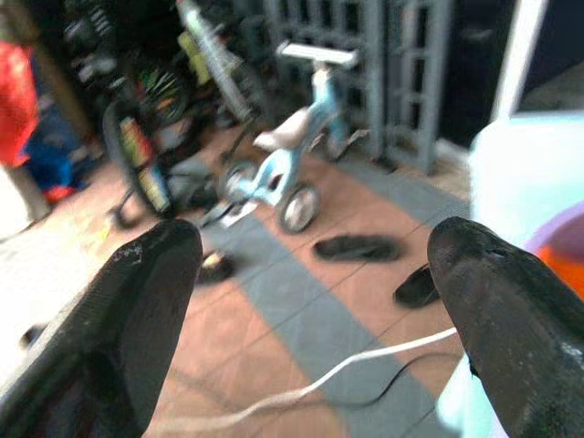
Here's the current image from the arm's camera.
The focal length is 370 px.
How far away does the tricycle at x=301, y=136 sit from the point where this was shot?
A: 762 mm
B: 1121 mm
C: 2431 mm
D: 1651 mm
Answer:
B
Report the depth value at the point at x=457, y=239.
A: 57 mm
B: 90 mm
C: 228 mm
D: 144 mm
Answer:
B
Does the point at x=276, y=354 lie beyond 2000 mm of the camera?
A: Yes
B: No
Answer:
B
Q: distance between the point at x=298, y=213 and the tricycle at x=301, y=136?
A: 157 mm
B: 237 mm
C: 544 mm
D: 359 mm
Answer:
B
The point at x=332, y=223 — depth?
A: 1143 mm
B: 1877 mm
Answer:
A
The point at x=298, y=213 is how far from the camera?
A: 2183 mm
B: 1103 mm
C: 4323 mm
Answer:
B
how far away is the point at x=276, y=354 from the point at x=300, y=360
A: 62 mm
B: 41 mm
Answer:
A
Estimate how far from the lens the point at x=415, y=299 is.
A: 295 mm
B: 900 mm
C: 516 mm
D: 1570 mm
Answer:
B
